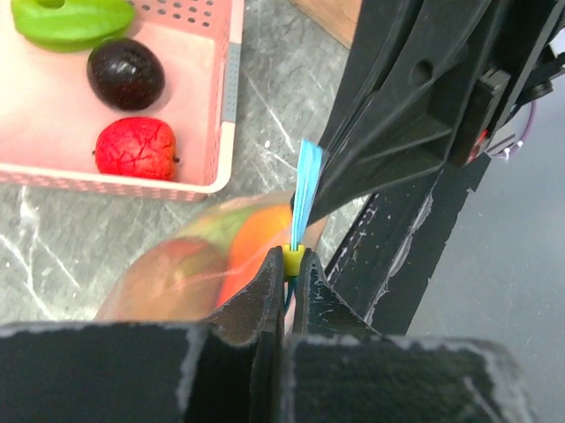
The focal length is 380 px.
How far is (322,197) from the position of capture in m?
0.16

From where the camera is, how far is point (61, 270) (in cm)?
35.0

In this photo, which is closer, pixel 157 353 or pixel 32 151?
pixel 157 353

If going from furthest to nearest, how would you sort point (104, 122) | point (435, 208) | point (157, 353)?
point (435, 208), point (104, 122), point (157, 353)

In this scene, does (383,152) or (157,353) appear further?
(383,152)

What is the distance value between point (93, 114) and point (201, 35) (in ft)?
0.48

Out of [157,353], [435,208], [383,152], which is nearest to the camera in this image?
[157,353]

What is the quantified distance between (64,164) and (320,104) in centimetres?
27.9

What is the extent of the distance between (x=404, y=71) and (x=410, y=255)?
1.144 feet

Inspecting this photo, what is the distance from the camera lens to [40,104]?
14.55 inches

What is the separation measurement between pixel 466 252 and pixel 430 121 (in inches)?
14.52

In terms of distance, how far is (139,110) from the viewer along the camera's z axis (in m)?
0.40

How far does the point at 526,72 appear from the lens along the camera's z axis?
0.492 feet

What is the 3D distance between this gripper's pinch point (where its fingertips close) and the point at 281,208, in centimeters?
10.1

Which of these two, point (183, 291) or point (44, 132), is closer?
point (183, 291)

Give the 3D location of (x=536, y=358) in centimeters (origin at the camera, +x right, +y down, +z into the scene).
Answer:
(34.7, 20.1, 48.9)

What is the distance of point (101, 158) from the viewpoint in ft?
1.07

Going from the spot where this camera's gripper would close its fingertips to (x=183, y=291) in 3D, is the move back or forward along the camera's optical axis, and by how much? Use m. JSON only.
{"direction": "forward", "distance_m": 0.073}

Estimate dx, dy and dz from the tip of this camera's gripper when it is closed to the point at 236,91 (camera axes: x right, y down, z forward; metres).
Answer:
(-0.047, -0.125, 0.194)

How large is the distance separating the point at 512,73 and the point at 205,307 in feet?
0.62

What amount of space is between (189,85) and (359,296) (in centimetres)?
29.7

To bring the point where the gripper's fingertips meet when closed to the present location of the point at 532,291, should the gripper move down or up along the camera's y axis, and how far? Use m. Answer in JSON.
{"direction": "down", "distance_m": 0.095}

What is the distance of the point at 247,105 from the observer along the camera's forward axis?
0.44 m

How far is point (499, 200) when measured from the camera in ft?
1.70

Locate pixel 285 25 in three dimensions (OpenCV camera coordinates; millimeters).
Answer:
(5, -230, 472)

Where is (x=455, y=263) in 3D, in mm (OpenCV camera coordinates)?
(224, 67, 474)

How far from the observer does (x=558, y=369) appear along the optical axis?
0.50 metres
